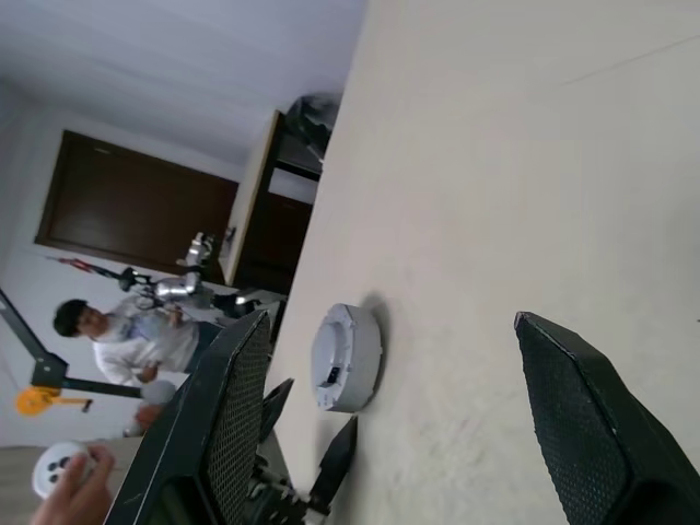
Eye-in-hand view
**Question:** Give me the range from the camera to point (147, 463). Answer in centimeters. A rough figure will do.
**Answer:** It's 6 cm away.

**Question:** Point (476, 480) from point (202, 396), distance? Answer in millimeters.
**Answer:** The distance is about 212 mm.

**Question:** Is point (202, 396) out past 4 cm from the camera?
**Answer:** yes

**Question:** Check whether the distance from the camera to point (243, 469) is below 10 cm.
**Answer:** yes

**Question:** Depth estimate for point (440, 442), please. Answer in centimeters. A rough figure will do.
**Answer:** It's 27 cm away.

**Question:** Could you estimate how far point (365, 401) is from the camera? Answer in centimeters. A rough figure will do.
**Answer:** Roughly 37 cm from the viewpoint.

